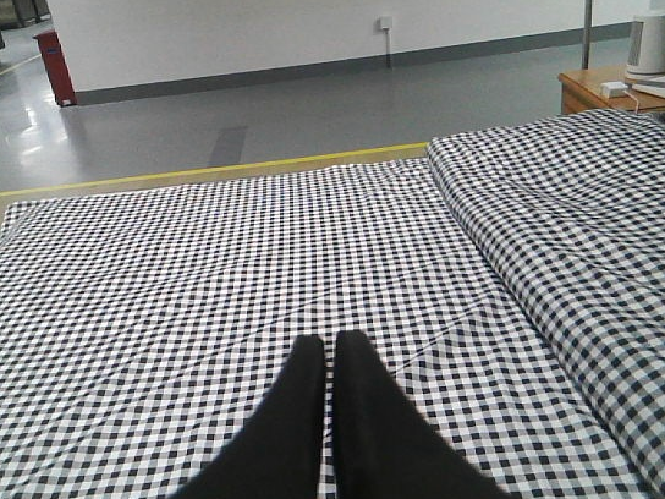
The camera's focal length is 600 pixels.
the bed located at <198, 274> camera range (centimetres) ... 109.4
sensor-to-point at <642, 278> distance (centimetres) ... 79.0
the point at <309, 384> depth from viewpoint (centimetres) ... 9.6
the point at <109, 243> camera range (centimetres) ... 125.4
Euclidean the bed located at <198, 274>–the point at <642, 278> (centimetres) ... 70.9
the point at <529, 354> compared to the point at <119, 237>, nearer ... point at <529, 354>
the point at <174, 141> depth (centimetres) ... 370.9
